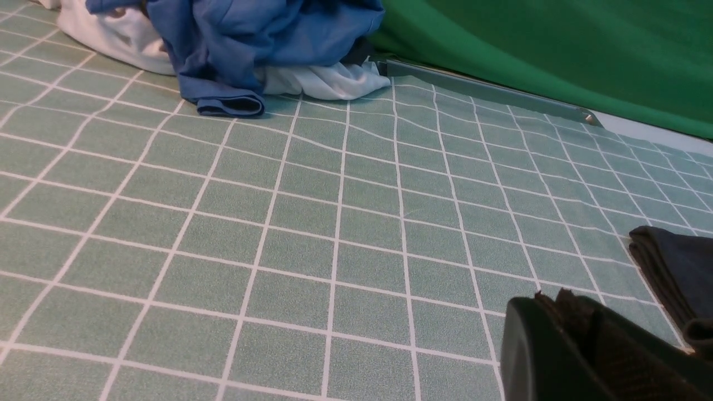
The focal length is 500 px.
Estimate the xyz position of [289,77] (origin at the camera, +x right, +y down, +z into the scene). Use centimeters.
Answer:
(-6.5, -12.3, 48.1)

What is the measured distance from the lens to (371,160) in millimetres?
446

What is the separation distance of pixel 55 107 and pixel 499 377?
388mm

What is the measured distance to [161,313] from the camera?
0.273 m

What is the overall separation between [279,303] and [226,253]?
0.170 feet

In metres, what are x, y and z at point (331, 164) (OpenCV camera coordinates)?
(-0.023, -0.036, 0.427)

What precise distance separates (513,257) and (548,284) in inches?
1.24

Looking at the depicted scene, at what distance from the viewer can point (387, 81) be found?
56.6cm

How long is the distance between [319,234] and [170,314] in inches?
4.49

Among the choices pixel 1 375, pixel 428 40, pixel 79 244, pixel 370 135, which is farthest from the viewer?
pixel 428 40

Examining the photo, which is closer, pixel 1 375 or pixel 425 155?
pixel 1 375

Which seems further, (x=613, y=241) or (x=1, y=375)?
(x=613, y=241)

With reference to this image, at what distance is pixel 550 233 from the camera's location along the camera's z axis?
41.2cm

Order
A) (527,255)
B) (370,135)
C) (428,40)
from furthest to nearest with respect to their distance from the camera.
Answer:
1. (428,40)
2. (370,135)
3. (527,255)

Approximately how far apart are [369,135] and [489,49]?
25.2 cm

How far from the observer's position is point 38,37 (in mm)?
498

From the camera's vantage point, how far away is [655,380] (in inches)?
3.19

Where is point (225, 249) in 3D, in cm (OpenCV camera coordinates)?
(-8.4, 2.7, 32.1)

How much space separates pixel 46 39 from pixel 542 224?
0.500 m

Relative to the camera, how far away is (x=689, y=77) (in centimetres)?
65.6

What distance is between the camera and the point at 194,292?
290 millimetres

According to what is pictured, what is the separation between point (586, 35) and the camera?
0.623 m
